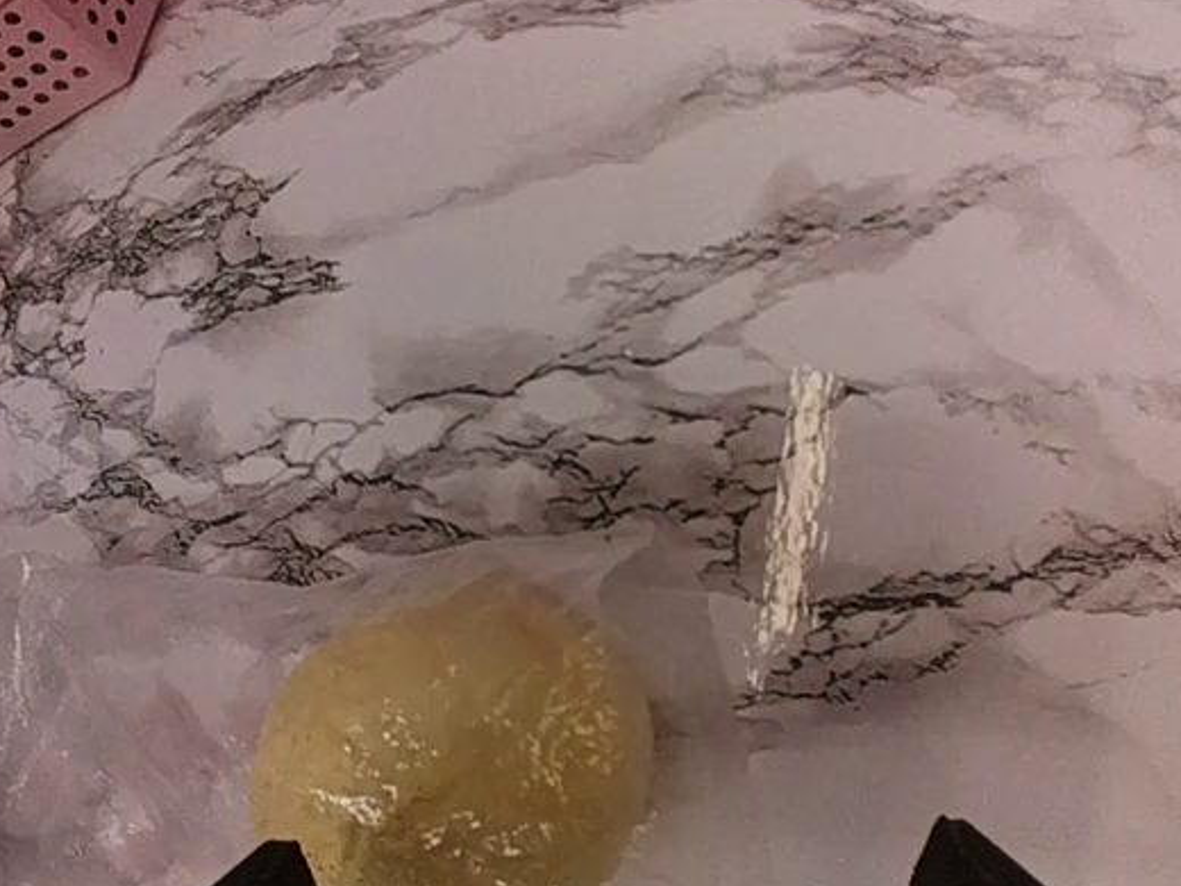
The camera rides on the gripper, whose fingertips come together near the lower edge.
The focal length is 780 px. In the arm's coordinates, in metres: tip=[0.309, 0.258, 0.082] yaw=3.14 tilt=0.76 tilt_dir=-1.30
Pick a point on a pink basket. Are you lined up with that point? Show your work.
Pink basket: at (60, 39)
Where the gripper would land if lowered vertically: (694, 806)
Offset right in the picture: about -0.252 m
Offset up in the picture: about 0.282 m
Picture right, in the arm's axes = (cos(yaw), sin(yaw)) = (cos(3.14), sin(3.14)) = (-1.000, 0.002)
Picture up, in the arm's axes = (-sin(yaw), cos(yaw)) = (-0.002, -1.000)
Move = offset right * picture right + offset up * picture up = -0.252 * (-1.000, 0.002) + 0.282 * (-0.002, -1.000) = (0.251, -0.283) m
Target = tip + move = (0.309, 0.258) + (0.251, -0.283) = (0.560, -0.025) m
Distance to move = sqrt(0.251^2 + (-0.283)^2) = 0.378 m
Lined up (within 0.02 m)? 0.378 >= 0.02, so no
